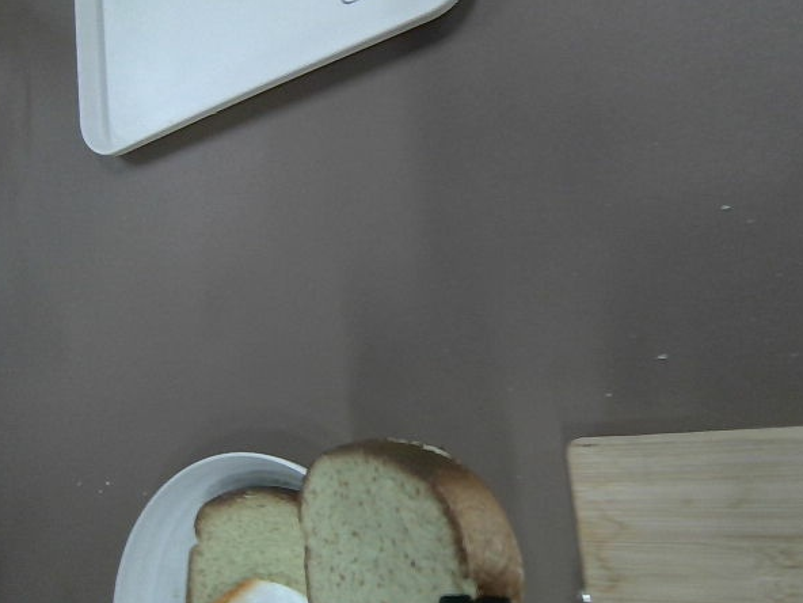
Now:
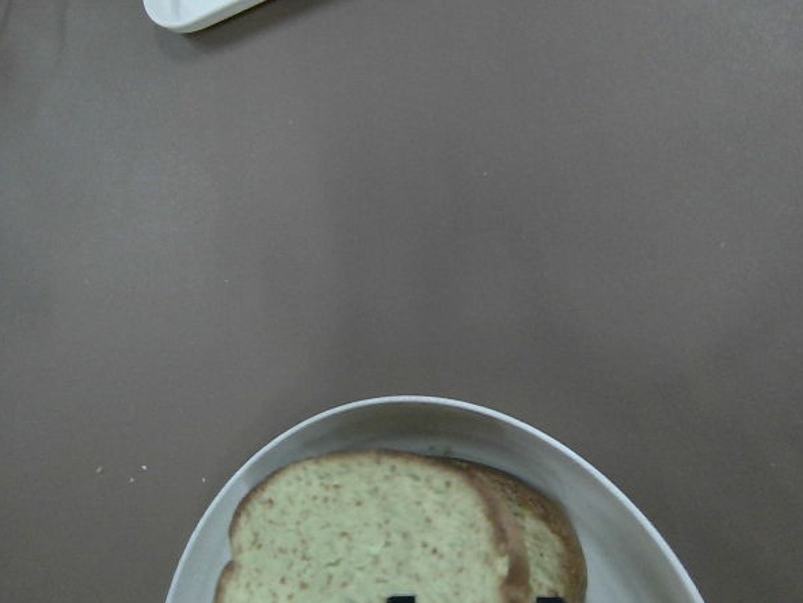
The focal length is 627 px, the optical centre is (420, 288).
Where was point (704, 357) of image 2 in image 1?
[430, 426]
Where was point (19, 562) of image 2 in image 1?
[32, 544]
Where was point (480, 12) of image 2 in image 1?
[308, 161]
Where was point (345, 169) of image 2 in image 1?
[224, 274]
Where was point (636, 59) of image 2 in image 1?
[402, 209]
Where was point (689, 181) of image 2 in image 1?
[428, 303]
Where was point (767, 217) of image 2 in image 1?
[470, 333]
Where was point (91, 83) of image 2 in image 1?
[53, 186]
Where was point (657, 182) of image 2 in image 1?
[410, 302]
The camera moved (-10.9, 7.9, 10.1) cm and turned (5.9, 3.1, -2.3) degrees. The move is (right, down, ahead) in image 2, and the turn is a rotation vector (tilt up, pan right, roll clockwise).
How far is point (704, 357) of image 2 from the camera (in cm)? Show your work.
Same point in image 1: (430, 426)
Lens distortion: small
Without the rotation = (430, 426) rotated by (-5.9, -3.1, 2.3) degrees = (389, 495)
Parallax in x = 389 - 704 = -315 px
Pixels from centre = 389 - 420 = -31 px
Depth = (focal length × move right - pixels from centre × move ahead) / parallax = (627 × (-10.9) - (-31) × 10.1) / (-315) = (-6834.3 - (-313.1)) / (-315) = -6521.2 / (-315) = 20.7 cm
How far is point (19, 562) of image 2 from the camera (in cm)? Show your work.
Same point in image 1: (32, 544)
Lens distortion: small
Without the rotation = (32, 544) rotated by (-5.9, -3.1, 2.3) degrees = (-50, 616)
Parallax in x = -50 - 19 = -69 px
Pixels from centre = -50 - 420 = -470 px
Depth = (focal length × move right - pixels from centre × move ahead) / parallax = (627 × (-10.9) - (-470) × 10.1) / (-69) = (-6834.3 - (-4747)) / (-69) = -2087.3 / (-69) = 30.3 cm
